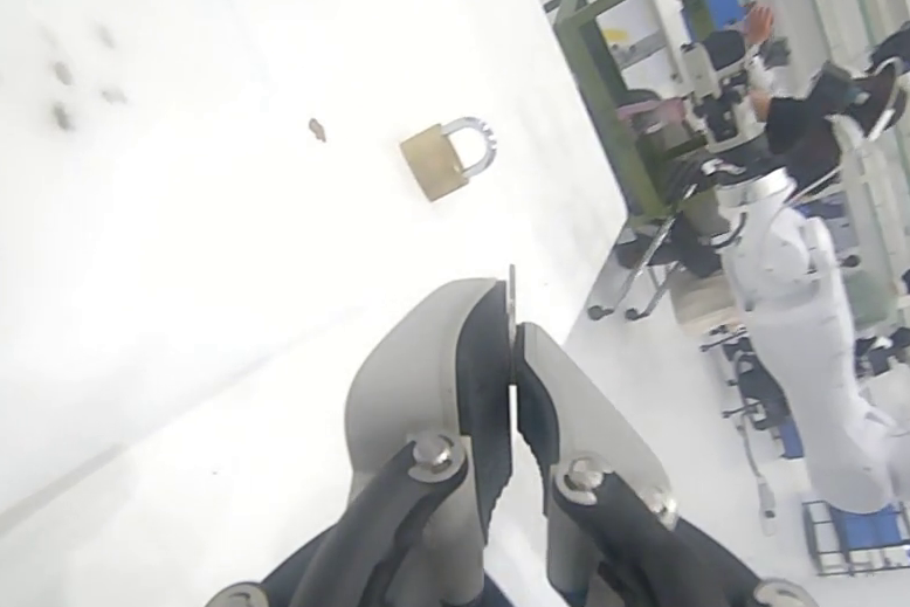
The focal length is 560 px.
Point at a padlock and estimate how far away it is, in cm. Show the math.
Pixel: (448, 157)
Endpoints: (438, 124), (468, 183)
Apparent span = √((468 − 438)² + (183 − 124)²) = 66 px
True span ≈ 4.3 cm
Depth = focal length × true span ÷ apparent span = 560 × 4.3 ÷ 66 = 36.5 cm
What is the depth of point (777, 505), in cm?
418.8
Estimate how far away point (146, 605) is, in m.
0.180
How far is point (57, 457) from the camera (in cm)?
16.8
